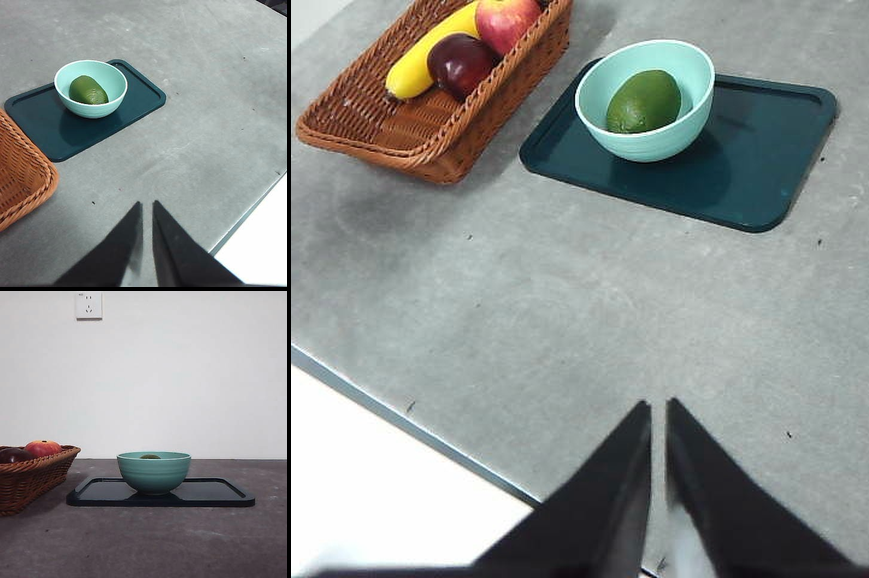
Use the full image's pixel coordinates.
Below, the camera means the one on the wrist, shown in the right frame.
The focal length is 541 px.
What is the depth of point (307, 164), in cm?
59.7
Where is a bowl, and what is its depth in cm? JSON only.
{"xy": [660, 144], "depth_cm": 43.5}
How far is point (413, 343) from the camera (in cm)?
43.6
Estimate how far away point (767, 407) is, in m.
0.351
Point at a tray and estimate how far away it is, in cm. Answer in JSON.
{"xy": [767, 169], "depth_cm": 45.4}
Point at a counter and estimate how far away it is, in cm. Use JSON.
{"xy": [623, 313], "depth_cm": 41.2}
